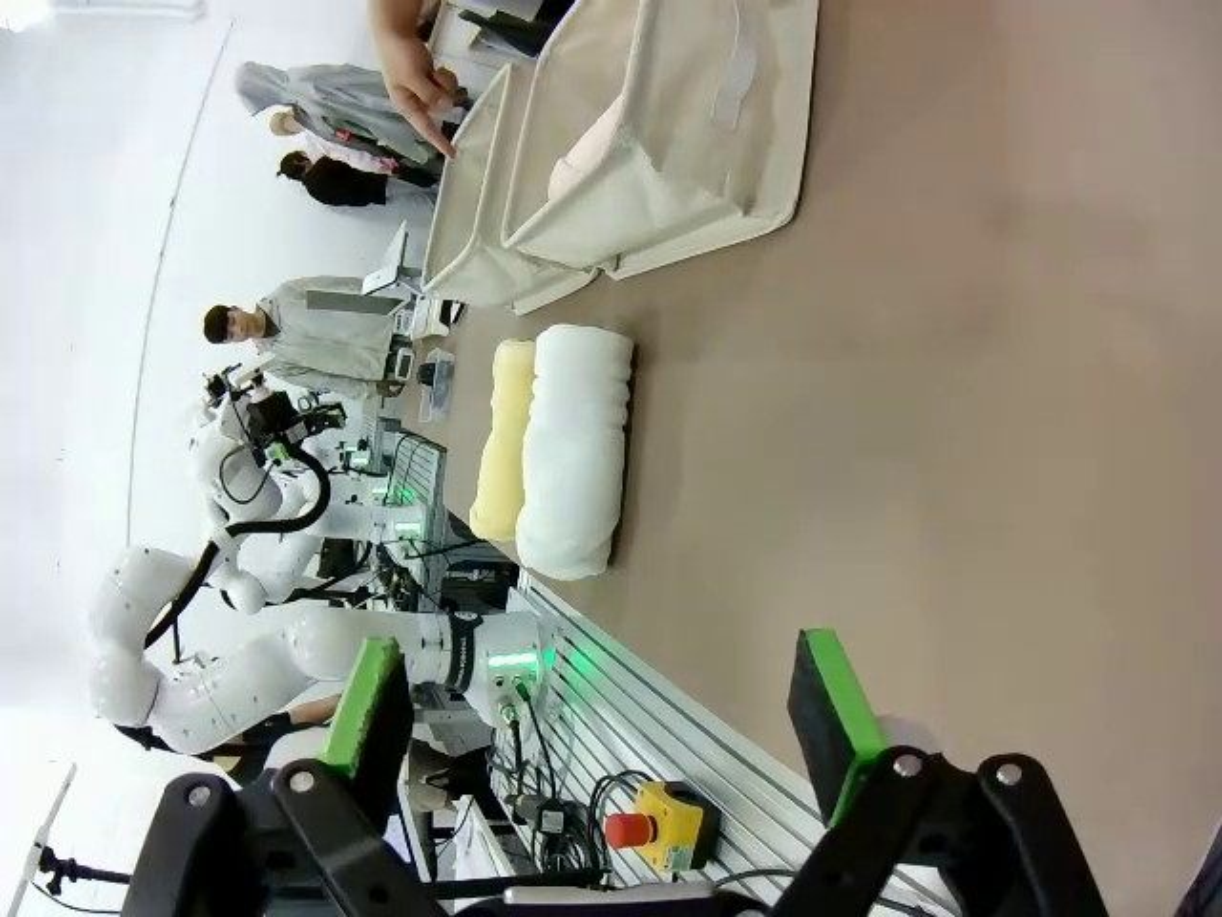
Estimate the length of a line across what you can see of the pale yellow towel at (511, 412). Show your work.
True span ≈ 20.8 cm
Edges: (492, 540), (522, 340)
Span in the image = √((522 - 492)² + (540 - 340)²) = 202 px
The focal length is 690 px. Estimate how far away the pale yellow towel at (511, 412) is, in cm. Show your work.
Depth = focal length · true span / span in the image = 690 · 20.8 / 202 = 71.0 cm
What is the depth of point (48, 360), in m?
3.821
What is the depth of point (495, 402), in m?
0.716
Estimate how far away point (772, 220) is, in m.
0.418
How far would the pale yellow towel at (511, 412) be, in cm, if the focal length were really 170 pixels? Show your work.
Depth = focal length · true span / span in the image = 170 · 20.8 / 202 = 17.5 cm
